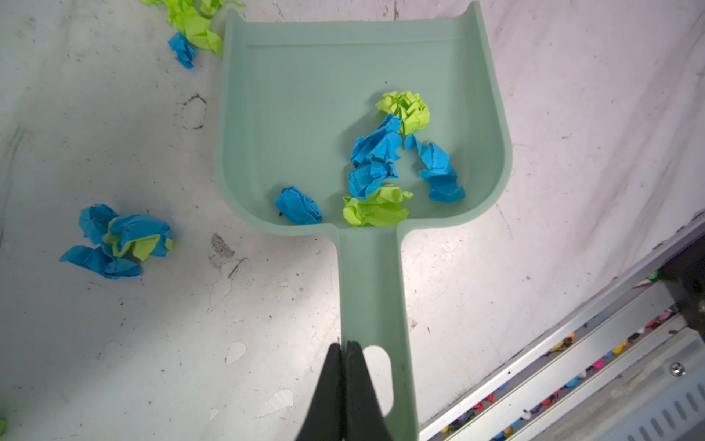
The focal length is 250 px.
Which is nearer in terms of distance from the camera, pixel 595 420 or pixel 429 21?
pixel 429 21

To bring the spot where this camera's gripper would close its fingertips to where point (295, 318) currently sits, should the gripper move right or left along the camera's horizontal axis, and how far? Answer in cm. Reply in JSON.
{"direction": "left", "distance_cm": 3.5}

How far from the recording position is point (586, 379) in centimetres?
19.5

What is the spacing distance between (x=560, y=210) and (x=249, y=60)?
0.775 feet

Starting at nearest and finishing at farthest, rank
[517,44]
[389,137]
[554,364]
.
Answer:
[389,137] < [517,44] < [554,364]

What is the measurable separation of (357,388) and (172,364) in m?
0.171

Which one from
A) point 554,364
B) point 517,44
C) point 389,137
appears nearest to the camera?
point 389,137

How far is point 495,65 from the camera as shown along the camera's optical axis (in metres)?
0.171

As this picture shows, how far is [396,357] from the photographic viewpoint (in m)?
0.096

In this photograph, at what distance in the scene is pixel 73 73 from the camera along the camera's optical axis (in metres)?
0.159

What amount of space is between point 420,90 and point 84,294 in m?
0.260

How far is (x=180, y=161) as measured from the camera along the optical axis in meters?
0.166

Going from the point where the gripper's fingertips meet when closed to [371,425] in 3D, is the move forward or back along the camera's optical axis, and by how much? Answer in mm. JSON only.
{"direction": "back", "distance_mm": 34}

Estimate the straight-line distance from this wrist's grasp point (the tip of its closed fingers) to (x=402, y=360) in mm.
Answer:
22

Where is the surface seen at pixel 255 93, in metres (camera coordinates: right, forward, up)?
(-0.060, 0.163, 0.076)

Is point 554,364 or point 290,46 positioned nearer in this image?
point 290,46

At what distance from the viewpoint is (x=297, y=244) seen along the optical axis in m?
0.172

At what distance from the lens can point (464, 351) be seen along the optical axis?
18.4 cm

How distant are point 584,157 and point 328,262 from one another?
196 mm

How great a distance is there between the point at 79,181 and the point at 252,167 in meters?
0.118

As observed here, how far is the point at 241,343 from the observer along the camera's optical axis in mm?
176

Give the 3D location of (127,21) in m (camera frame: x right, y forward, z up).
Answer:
(-0.140, 0.158, 0.117)

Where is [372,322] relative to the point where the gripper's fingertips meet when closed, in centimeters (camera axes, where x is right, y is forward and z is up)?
(1.1, 0.4, 1.2)

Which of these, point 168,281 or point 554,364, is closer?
point 168,281

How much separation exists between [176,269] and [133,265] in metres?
0.026

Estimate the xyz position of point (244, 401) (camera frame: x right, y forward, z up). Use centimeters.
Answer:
(-7.3, 17.9, -12.4)

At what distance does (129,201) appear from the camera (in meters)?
0.166
